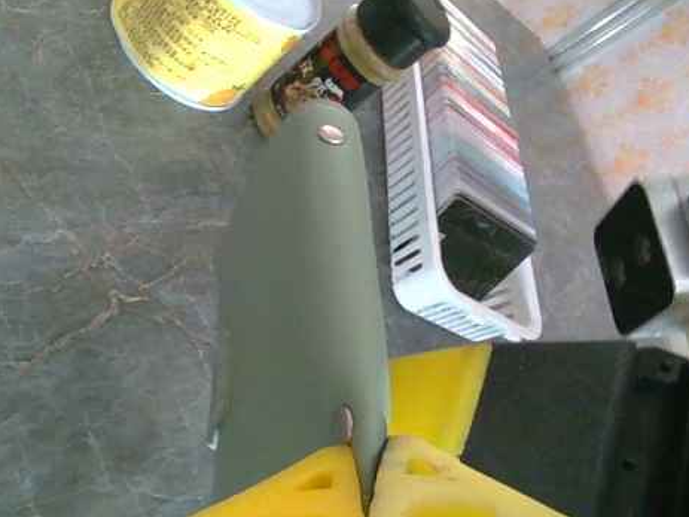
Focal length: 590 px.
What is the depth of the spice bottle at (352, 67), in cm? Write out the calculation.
Actual size ≈ 3.5 cm
Opposite edges: (325, 37), (375, 92)
Size in pixels = √((375 − 325)² + (92 − 37)²) = 74 px
Distance = focal length × actual size ÷ size in pixels = 590 × 3.5 ÷ 74 = 27.9 cm
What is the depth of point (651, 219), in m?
0.166
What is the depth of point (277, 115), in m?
0.300
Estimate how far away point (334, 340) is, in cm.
11.1
